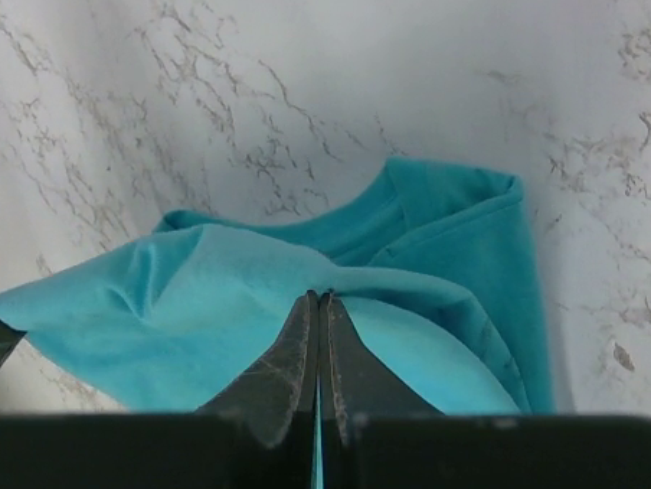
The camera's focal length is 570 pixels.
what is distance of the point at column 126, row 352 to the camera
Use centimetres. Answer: 24.7
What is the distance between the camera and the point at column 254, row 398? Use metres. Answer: 0.083
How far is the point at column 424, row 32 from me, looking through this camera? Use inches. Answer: 9.6
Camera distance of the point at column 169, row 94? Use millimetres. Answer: 329
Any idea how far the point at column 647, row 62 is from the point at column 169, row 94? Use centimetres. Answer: 24.6
